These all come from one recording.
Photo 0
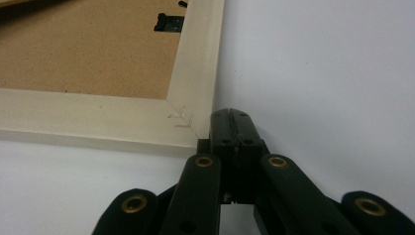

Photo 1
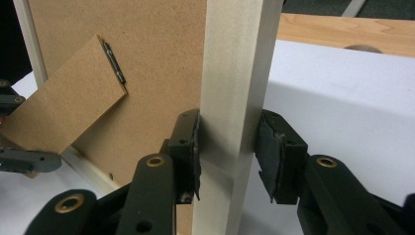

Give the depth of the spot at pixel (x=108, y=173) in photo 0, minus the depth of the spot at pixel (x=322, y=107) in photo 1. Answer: -11 centimetres
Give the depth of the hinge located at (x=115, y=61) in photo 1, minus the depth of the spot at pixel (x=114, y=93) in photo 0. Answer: 4 centimetres
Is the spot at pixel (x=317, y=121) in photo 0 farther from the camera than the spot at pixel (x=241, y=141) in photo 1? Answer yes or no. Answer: Yes
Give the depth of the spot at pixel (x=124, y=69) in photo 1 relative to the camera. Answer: ~17 centimetres
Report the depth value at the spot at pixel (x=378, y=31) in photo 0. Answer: ~15 centimetres
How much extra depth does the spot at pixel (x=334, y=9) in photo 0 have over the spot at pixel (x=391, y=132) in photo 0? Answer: ~4 centimetres
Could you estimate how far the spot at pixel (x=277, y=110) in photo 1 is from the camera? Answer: ~23 centimetres
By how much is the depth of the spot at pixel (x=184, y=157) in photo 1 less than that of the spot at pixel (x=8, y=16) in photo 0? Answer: 10 centimetres
